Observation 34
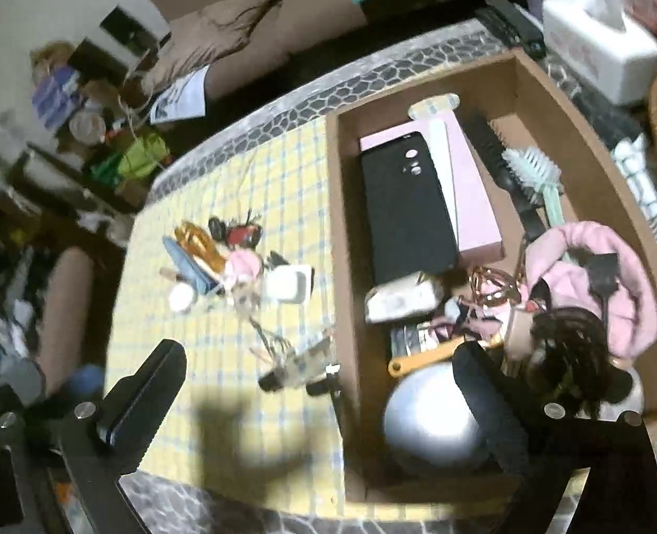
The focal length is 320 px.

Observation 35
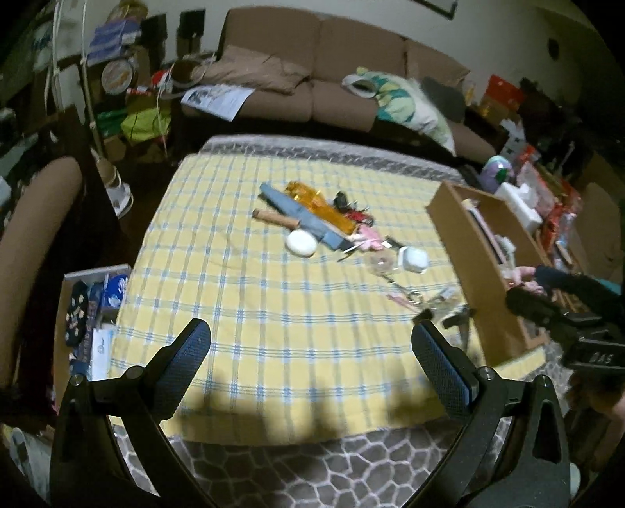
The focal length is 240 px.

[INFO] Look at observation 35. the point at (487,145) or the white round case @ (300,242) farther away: the point at (487,145)
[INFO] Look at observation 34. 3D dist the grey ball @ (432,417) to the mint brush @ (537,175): 22.1 centimeters
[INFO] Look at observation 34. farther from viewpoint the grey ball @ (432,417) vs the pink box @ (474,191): the pink box
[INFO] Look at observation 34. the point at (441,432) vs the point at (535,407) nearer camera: the point at (535,407)
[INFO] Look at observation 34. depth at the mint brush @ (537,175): 23.9 centimeters
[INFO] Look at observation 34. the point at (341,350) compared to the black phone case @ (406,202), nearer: the point at (341,350)
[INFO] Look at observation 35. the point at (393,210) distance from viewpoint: 47.4 centimeters
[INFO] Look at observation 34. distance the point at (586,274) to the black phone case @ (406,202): 17.4 centimeters
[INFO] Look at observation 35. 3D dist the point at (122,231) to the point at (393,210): 101.4 centimeters
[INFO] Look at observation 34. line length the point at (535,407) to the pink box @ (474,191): 23.4 centimeters
